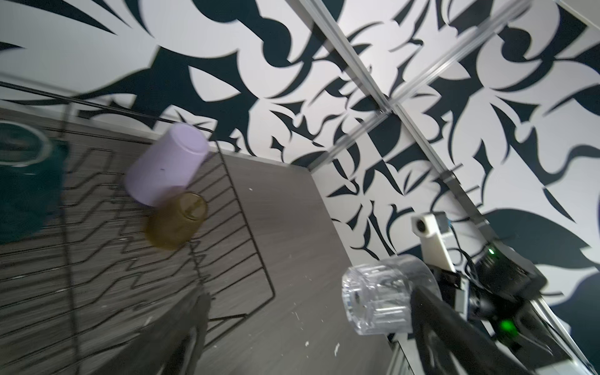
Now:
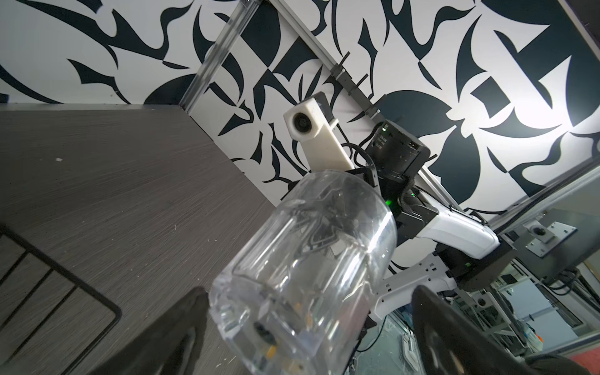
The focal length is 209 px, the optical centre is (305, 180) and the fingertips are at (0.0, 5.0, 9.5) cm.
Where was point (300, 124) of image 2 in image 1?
[419, 226]
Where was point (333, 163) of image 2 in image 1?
[438, 261]
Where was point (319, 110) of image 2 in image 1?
[435, 222]
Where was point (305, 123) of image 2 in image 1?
[422, 226]
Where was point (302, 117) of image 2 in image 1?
[421, 223]
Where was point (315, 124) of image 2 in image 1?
[427, 229]
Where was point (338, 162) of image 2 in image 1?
[441, 262]
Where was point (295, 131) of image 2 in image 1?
[416, 229]
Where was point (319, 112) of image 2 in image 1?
[434, 224]
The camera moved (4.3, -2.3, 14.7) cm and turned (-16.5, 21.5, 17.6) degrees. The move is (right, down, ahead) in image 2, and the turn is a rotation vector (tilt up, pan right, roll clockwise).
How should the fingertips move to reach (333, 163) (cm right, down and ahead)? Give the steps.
Match in image 1: (438, 261)
Lens distortion: small, but non-square pixels can throw off triangulation
Depth ≈ 22.2 cm
Right of the camera = (x - centre x) · depth / focal length = (333 - 305) · 22.2 / 209 = 3.0 cm
Down from the camera = (y - centre y) · depth / focal length = (163 - 180) · 22.2 / 209 = -1.8 cm
From the fingertips = (right, down, depth) - fingertips = (3.0, -1.8, 22.2) - (0.0, 5.0, 9.5) = (3.0, -6.8, 12.7) cm
If I closed now, would that point be between the fingertips? no
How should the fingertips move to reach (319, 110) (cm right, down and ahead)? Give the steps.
Match in image 1: (435, 222)
Lens distortion: small, but non-square pixels can throw off triangulation
Depth ≈ 20.8 cm
Right of the camera ≈ 1.4 cm
Down from the camera ≈ -6.5 cm
From the fingertips = (right, down, depth) - fingertips = (1.4, -6.5, 20.8) - (0.0, 5.0, 9.5) = (1.4, -11.5, 11.3) cm
If I closed now, would that point be between the fingertips? no
